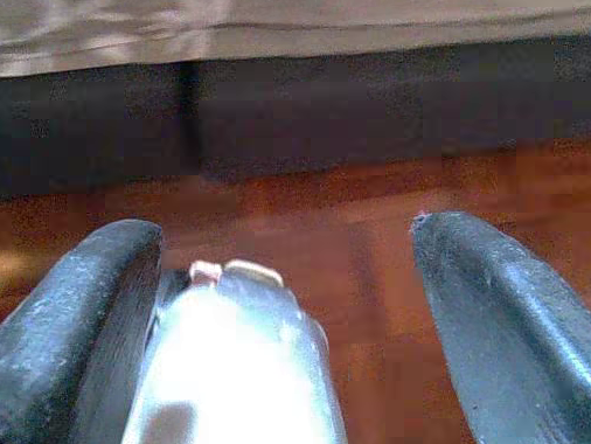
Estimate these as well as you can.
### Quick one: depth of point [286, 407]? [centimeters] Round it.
About 14 centimeters from the camera.

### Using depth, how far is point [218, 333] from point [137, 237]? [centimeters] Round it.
About 9 centimeters.

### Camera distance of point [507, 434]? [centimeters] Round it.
7 centimeters from the camera.

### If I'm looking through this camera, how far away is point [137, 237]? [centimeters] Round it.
About 8 centimeters.

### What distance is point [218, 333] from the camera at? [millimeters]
Approximately 162 millimeters.

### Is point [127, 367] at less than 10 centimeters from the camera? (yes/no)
Yes.

